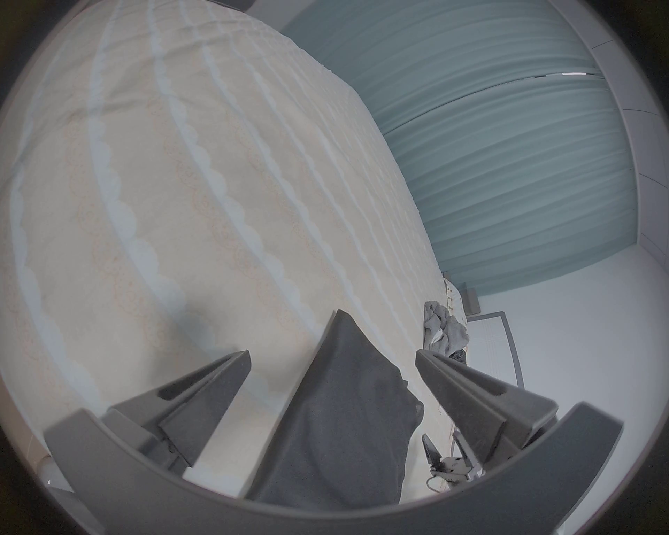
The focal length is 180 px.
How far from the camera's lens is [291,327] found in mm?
152

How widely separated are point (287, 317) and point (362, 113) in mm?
1043

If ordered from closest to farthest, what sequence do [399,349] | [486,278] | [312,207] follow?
[312,207] < [399,349] < [486,278]

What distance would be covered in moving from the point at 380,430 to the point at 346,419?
0.078 m

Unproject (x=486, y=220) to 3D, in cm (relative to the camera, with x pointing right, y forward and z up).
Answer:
(122.0, 114.9, 37.7)

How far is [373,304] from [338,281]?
9.0cm

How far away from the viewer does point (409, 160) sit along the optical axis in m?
1.209

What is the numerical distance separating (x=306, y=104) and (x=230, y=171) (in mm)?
279

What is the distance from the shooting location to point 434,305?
0.552 m

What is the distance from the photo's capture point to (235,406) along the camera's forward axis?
95mm

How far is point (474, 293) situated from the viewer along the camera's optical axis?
1487 mm

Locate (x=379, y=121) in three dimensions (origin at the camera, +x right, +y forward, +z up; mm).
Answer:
(351, 1134, 1127)

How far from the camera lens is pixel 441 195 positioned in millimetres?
1235

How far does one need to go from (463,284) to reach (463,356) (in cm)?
123.3

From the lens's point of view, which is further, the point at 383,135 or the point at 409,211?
the point at 383,135

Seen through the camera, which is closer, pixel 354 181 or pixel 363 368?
pixel 363 368

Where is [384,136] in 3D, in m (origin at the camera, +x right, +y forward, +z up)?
(0.393, 1.184, 1.014)

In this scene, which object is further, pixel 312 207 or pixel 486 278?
pixel 486 278

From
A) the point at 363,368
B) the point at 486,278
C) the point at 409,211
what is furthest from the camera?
the point at 486,278

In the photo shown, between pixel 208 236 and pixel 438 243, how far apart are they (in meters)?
1.672

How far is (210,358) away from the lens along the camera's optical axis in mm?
94

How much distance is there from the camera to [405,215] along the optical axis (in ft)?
2.196

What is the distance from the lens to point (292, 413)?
0.384 ft
